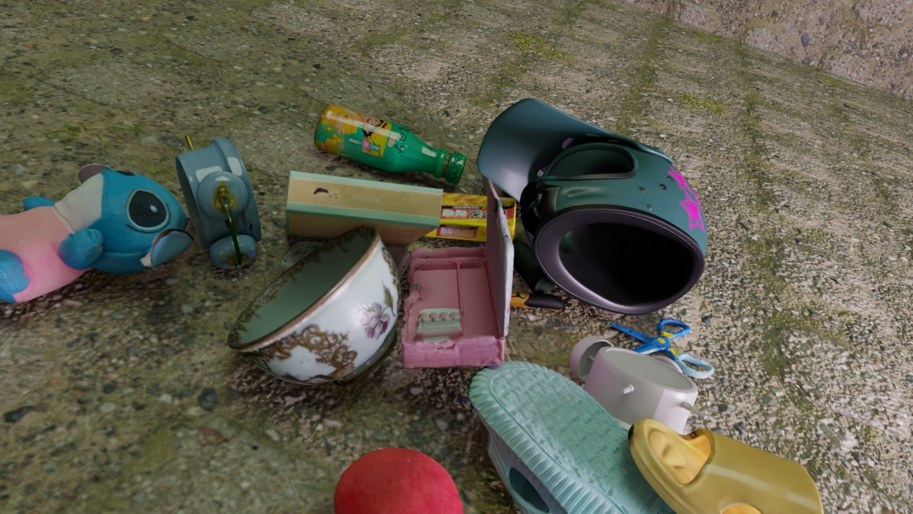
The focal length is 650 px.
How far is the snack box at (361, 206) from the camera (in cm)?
68.4
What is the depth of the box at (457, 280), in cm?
63.7
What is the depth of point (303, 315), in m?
0.533
